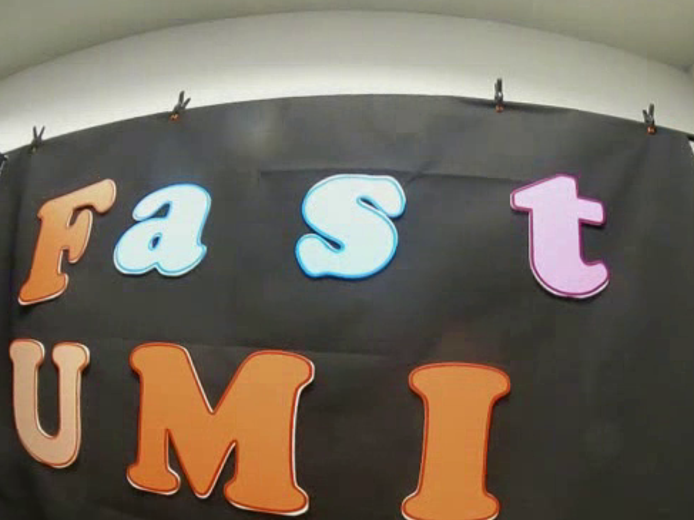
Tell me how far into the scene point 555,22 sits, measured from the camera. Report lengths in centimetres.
About 182.4 cm
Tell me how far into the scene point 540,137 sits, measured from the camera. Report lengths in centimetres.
About 95.4 cm
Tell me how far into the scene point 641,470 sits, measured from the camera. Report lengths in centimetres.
About 59.6 cm
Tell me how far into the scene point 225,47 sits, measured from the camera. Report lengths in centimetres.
About 179.1 cm
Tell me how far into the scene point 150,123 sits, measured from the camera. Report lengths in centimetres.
About 107.7 cm
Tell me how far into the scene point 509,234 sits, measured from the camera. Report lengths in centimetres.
About 83.7 cm
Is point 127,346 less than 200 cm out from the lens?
Yes
